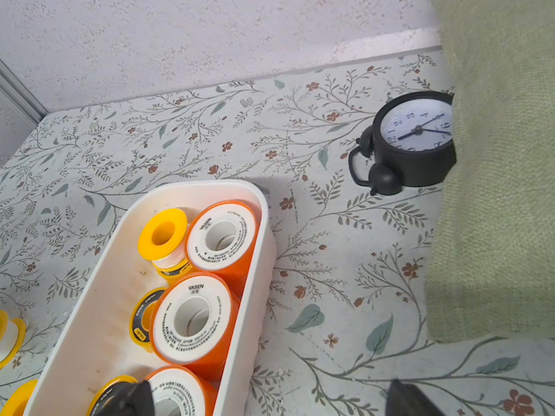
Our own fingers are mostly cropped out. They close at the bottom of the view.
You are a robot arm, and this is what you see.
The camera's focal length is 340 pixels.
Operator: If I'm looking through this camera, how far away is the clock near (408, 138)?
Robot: Maybe 33.1 centimeters.
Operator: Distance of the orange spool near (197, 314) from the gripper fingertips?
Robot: About 20.0 centimeters.
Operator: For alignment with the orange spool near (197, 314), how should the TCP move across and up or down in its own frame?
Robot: Go 6.1 centimeters to the left and 11.0 centimeters down.
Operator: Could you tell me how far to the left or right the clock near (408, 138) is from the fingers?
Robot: From here, 13.5 centimeters to the right.
